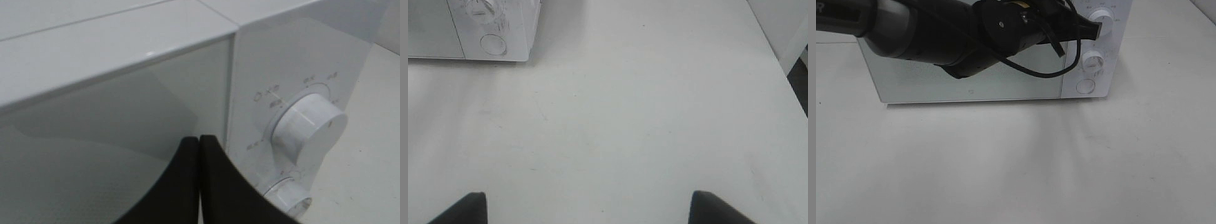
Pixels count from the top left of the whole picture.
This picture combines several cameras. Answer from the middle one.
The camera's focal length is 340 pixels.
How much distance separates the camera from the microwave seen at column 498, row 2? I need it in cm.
44.0cm

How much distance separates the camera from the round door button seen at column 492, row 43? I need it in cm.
49.0cm

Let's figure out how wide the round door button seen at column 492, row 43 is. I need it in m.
0.035m

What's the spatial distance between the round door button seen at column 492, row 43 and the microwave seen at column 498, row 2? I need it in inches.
2.7in

